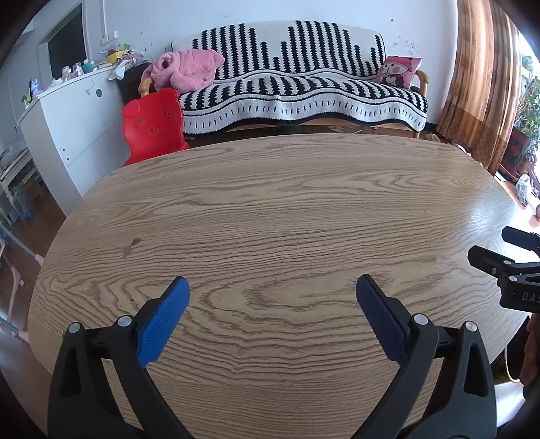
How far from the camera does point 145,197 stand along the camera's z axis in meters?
0.34

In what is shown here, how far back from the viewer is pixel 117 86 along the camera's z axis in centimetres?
101.8

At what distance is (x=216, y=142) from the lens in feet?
3.27

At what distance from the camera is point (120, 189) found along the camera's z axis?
374 mm

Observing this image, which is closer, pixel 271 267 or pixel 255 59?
pixel 271 267

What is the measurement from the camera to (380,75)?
98.1 cm

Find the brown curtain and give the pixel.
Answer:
(479, 78)

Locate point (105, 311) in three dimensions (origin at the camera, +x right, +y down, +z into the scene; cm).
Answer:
(-21.1, 11.8, 18.2)

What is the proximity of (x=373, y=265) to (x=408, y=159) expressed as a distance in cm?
30.8

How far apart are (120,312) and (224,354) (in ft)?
0.47

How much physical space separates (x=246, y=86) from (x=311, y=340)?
1054 mm

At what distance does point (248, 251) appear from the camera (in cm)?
24.3

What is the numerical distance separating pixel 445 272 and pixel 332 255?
16.1cm

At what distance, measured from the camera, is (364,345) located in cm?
15.3

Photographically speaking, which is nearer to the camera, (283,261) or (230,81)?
(283,261)

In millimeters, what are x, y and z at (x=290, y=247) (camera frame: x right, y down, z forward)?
(23, 33, 243)

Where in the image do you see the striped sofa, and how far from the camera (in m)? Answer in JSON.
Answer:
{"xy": [303, 84], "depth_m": 0.863}

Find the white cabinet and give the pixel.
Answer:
[70, 122]

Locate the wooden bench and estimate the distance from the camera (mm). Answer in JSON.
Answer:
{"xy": [270, 209], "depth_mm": 290}

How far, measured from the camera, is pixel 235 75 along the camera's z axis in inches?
45.27

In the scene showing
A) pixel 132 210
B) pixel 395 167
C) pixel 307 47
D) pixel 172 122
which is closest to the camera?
pixel 132 210
